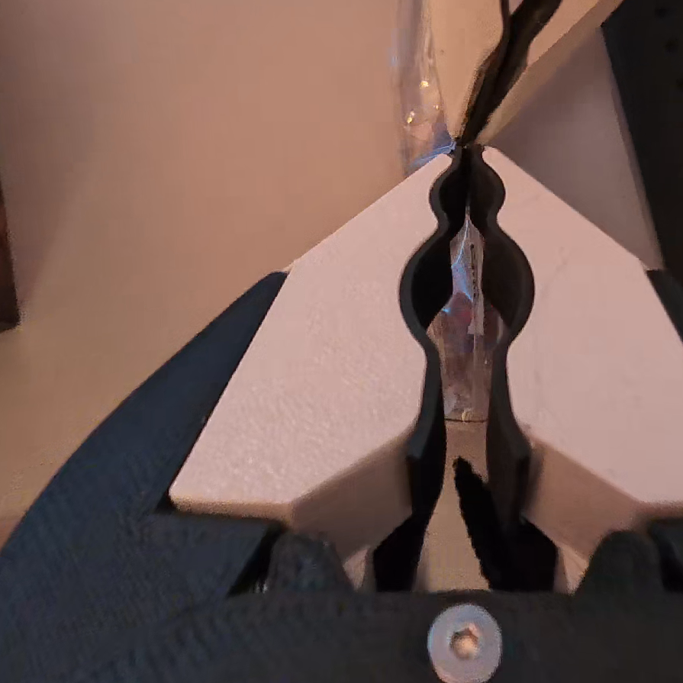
camera to the surface at <41, 513> longer than camera to the surface at <461, 317>?
Answer:
No.
distance camera the surface at <436, 186>
Answer:
The camera is separated from the surface at <436, 186> by 11.2 centimeters.
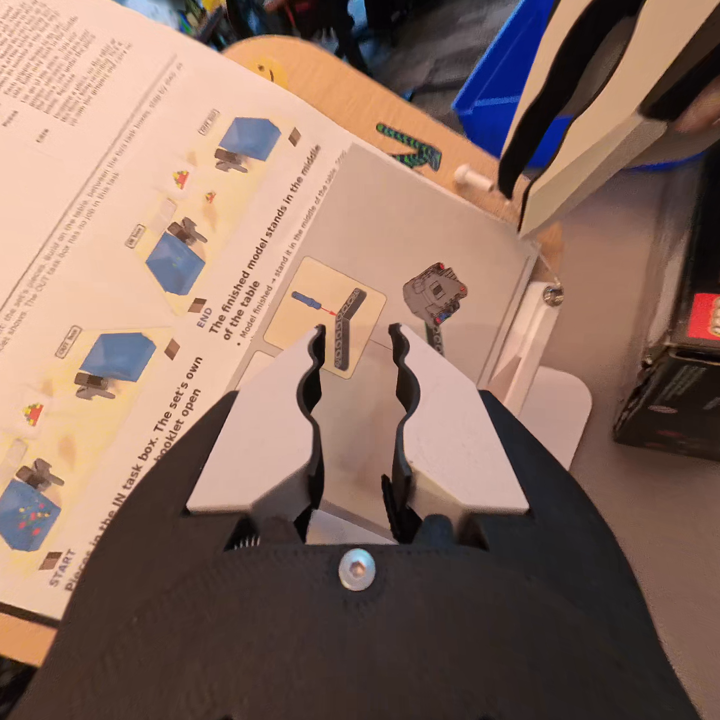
camera to the white stand near <545, 413> longer than camera to the open instruction booklet near <409, 218>?
Answer:
Yes.
distance camera the grey table near <623, 525>
Answer:
The camera is separated from the grey table near <623, 525> by 24.5 centimeters.
